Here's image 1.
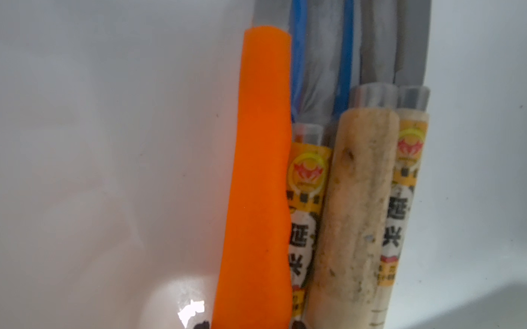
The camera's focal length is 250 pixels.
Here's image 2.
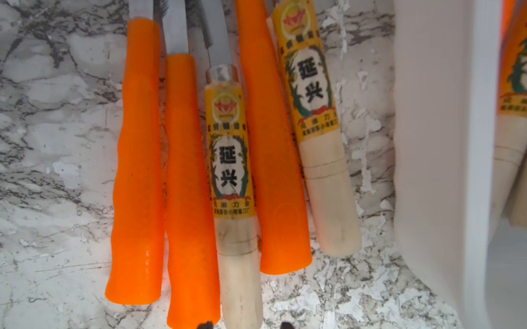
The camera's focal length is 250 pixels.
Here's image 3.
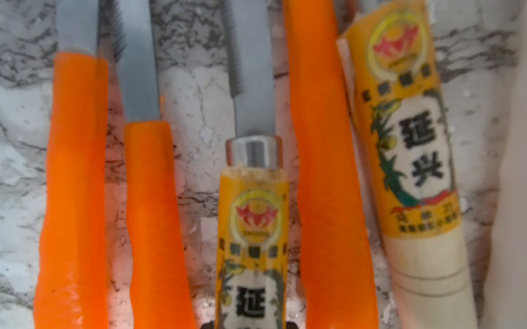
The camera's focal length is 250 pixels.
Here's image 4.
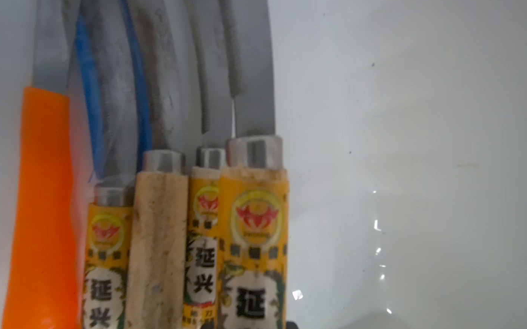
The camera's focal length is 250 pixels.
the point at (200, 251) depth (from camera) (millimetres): 103
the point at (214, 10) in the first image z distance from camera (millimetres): 98
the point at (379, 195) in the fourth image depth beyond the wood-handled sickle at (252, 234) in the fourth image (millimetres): 91
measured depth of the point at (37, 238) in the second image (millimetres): 138
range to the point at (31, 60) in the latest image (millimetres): 96
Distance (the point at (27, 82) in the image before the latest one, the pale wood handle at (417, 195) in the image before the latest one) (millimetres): 133
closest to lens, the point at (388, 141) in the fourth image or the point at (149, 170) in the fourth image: point at (149, 170) in the fourth image
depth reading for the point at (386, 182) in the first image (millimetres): 93
